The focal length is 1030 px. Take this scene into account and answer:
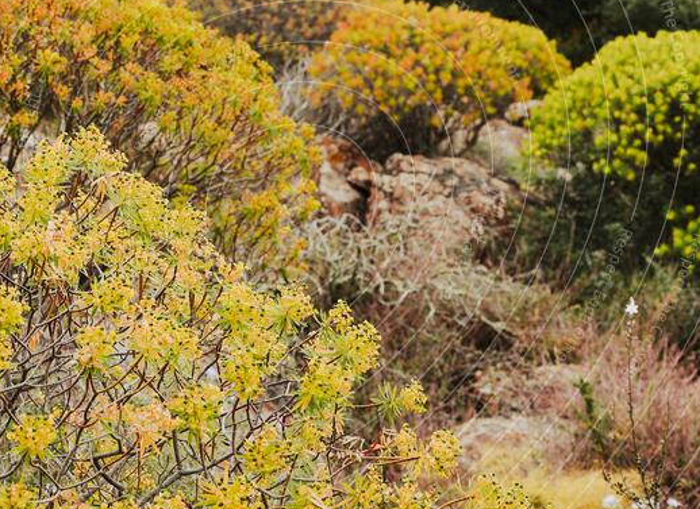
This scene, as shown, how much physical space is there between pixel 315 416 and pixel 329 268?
12.0 ft

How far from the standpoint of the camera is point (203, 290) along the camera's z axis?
266cm

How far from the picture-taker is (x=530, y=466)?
17.3 ft

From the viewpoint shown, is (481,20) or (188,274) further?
(481,20)

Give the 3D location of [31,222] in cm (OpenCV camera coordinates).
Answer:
(-78, -8, 249)

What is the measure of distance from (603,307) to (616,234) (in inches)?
37.1

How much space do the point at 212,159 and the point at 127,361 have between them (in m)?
2.22

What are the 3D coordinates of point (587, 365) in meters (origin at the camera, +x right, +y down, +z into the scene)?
(1.36, 0.64, 6.02)

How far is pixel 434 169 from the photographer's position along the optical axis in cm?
807

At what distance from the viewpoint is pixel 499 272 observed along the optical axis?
6.85 meters

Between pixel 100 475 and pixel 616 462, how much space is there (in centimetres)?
351

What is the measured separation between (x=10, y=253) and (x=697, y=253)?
5.66 meters

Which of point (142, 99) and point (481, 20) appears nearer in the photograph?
point (142, 99)

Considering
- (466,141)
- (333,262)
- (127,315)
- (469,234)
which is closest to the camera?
(127,315)

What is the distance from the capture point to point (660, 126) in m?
7.56

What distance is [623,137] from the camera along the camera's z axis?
25.3 feet

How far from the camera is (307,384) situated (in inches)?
95.1

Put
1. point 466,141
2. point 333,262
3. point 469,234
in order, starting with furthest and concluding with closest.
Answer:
point 466,141 → point 469,234 → point 333,262

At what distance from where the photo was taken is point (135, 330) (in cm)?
225

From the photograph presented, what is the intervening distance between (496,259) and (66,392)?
5248 millimetres

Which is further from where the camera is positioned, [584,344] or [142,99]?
[584,344]

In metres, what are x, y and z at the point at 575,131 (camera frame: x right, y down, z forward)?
(1.75, -0.96, 8.16)

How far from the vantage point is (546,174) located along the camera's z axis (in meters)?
8.28
